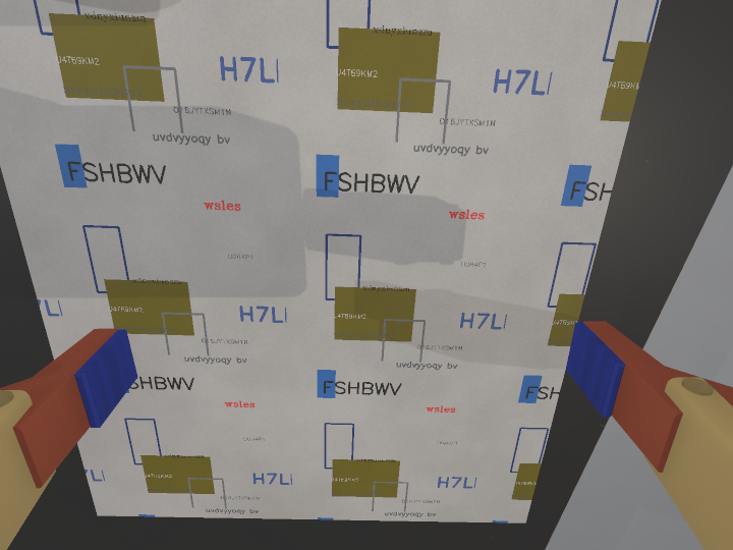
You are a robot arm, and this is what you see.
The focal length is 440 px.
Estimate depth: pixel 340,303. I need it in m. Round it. 0.17
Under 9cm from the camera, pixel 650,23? no
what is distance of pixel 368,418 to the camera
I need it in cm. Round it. 19
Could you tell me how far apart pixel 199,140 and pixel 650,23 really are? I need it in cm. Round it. 15
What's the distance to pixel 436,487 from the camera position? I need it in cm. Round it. 21
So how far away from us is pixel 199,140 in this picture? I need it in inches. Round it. 6
